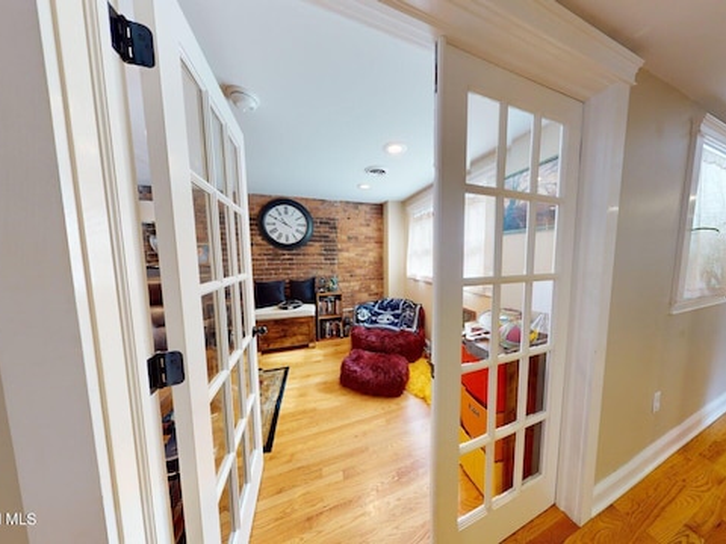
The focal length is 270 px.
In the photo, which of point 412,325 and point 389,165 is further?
point 412,325

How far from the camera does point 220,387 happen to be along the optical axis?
99 centimetres

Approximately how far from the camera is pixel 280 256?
4.07 m

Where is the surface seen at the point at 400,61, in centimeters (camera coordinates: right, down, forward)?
(17, -87, 111)

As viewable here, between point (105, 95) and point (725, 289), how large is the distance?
9.57 feet

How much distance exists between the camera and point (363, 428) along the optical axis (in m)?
1.94

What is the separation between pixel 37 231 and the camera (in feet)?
1.47

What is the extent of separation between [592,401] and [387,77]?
1671 millimetres

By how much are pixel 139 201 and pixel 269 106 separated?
112 centimetres

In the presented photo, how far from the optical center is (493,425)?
1.02 metres

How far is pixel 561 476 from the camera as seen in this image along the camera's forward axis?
1.17m

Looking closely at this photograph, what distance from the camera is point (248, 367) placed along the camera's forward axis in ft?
4.76

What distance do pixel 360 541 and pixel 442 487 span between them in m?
0.57

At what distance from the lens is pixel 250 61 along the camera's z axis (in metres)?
1.17

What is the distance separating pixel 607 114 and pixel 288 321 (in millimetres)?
3480

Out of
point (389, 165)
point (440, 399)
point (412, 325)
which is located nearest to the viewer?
point (440, 399)

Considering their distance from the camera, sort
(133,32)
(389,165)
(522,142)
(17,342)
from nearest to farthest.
1. (17,342)
2. (133,32)
3. (522,142)
4. (389,165)

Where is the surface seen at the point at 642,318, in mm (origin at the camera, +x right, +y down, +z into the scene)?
(1365, 222, 1183)

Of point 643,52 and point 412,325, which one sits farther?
point 412,325

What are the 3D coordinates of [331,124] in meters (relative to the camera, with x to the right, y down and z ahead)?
(-0.16, -0.89, 1.68)

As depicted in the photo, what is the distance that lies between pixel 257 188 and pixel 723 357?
4.50 m

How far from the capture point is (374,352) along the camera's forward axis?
9.25 ft

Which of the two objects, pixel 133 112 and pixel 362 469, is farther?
pixel 362 469
